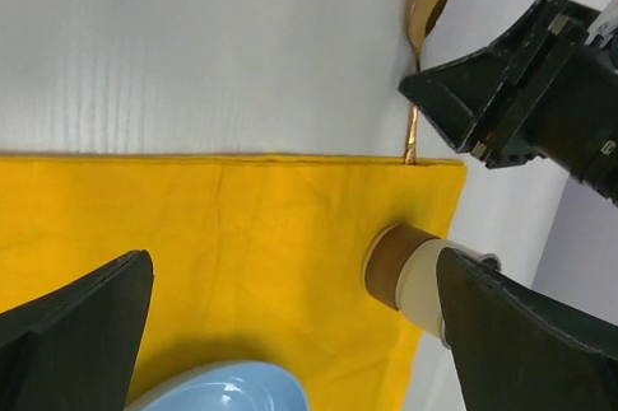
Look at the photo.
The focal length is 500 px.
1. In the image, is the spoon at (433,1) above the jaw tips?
yes
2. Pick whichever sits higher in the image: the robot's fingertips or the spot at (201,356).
the robot's fingertips
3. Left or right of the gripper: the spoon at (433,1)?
right
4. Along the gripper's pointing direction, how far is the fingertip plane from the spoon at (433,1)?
24.2 cm
